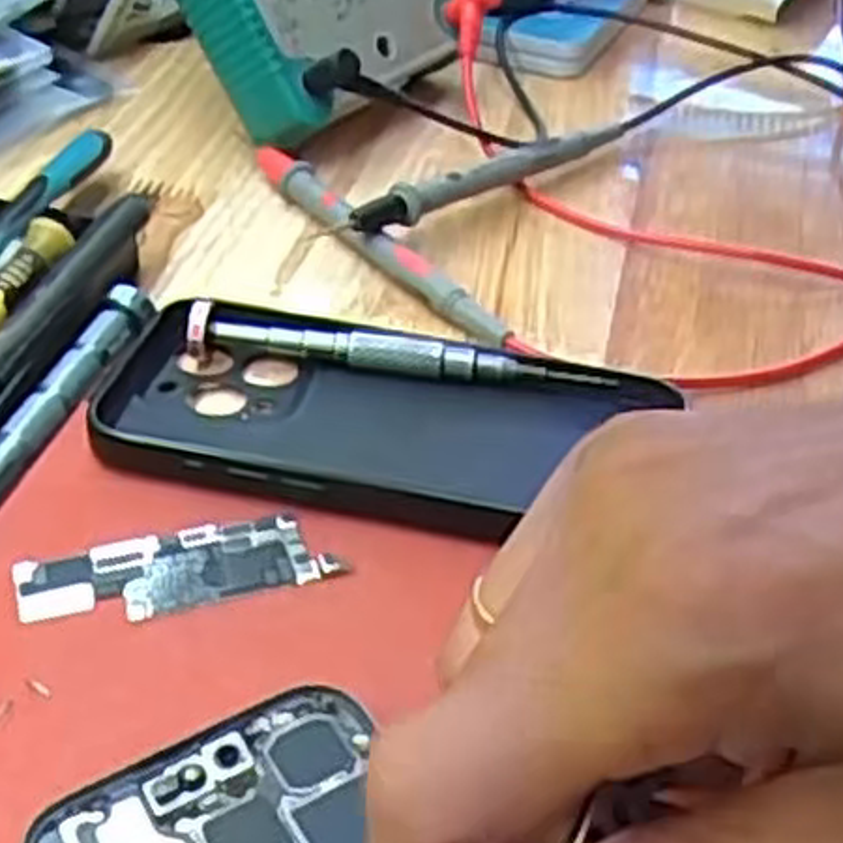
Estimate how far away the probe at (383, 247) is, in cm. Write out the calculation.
Edges: (257, 150), (505, 348)
Physical span across the view: about 10.2 cm
Span in the image = sqrt((505 - 257)^2 + (348 - 150)^2) = 317 px
Focal length: about 1290 px
Distance from the camera = focal length * physical span / span in the image = 1290 * 10.2 / 317 = 41.5 cm
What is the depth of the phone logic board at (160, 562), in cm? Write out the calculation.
Edges: (17, 619), (336, 555)
Physical span across the view: about 7.5 cm
Span in the image = sqrt((336 - 17)^2 + (619 - 555)^2) = 325 px
Distance from the camera = focal length * physical span / span in the image = 1290 * 7.5 / 325 = 29.8 cm
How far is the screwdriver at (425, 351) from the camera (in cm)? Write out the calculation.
Edges: (188, 322), (615, 381)
Physical span across the view: about 12.1 cm
Span in the image = sqrt((615 - 188)^2 + (381 - 322)^2) = 431 px
Distance from the camera = focal length * physical span / span in the image = 1290 * 12.1 / 431 = 36.2 cm
